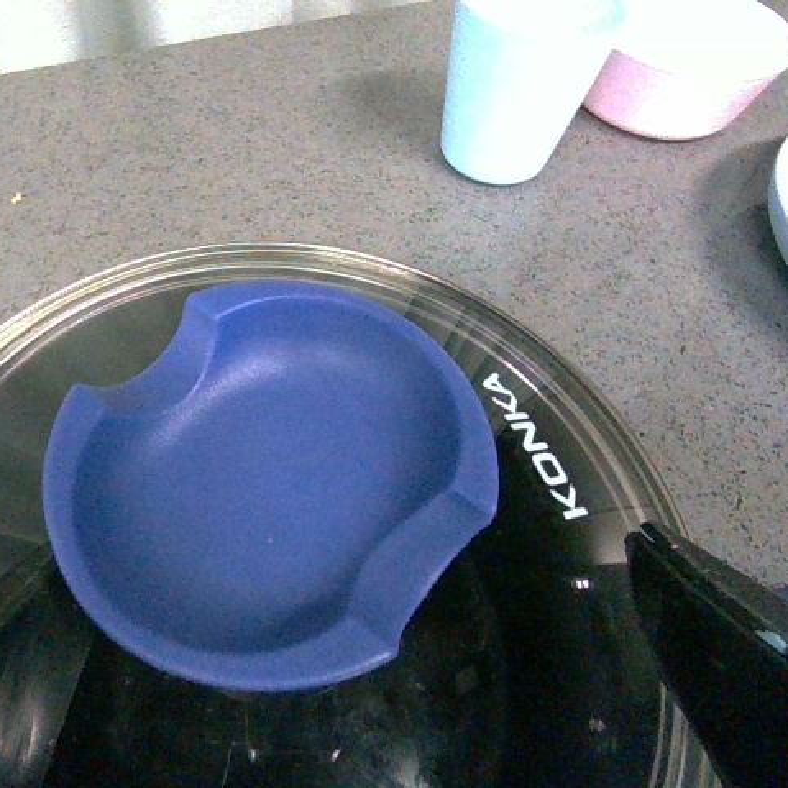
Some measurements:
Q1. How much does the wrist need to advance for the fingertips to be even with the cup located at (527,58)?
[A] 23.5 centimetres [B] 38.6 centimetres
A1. A

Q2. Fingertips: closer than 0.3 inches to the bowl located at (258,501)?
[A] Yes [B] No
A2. B

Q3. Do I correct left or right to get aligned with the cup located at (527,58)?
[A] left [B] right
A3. B

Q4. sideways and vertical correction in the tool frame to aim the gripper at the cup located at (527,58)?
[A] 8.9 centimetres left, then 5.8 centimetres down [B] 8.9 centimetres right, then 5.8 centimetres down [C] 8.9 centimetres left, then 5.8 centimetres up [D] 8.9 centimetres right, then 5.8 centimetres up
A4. D

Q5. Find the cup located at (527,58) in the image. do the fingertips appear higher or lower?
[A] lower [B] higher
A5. A

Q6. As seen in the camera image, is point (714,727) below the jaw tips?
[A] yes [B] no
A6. A

